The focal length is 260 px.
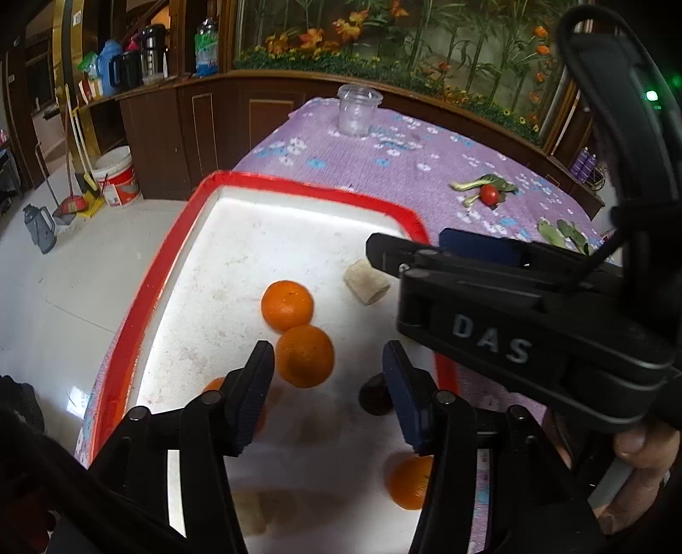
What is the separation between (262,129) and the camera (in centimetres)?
118.9

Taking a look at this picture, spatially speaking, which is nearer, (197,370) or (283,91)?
(197,370)

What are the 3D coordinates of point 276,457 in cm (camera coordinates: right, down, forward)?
(-2.9, 10.2, 12.3)

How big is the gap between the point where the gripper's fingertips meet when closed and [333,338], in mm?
47

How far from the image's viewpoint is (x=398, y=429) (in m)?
0.145

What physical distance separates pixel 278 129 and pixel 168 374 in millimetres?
423

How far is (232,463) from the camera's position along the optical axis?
0.378 feet

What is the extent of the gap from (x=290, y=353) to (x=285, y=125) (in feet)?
1.411

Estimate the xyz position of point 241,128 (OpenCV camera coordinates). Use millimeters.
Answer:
(-456, -801, 1172)

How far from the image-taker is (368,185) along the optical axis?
315 mm

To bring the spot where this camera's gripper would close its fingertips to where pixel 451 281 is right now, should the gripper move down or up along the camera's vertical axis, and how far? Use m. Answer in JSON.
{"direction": "up", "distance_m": 0.034}

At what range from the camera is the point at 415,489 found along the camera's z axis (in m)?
0.100

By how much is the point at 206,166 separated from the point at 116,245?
27.48 inches

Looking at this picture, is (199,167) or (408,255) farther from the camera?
(199,167)

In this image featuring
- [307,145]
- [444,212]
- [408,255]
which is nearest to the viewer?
[408,255]

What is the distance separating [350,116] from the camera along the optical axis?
384 millimetres

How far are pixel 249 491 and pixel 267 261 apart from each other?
0.165m

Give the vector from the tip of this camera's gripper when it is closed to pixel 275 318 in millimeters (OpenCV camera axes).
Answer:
(-31, -11, 24)

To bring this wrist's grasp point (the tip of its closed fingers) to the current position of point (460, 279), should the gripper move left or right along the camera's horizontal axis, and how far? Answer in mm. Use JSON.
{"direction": "right", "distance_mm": 38}

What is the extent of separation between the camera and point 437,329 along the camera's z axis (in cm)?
6.7

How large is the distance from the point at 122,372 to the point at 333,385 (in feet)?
0.436

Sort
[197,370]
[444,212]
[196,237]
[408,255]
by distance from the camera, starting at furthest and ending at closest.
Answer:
[444,212] → [196,237] → [197,370] → [408,255]

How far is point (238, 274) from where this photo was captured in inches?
7.57

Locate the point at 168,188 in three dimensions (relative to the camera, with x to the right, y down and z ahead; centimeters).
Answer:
(-96.5, -54.8, 131.5)

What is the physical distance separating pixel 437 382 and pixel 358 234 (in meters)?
0.149

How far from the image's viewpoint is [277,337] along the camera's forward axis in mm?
169

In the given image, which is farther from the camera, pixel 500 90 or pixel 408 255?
pixel 500 90
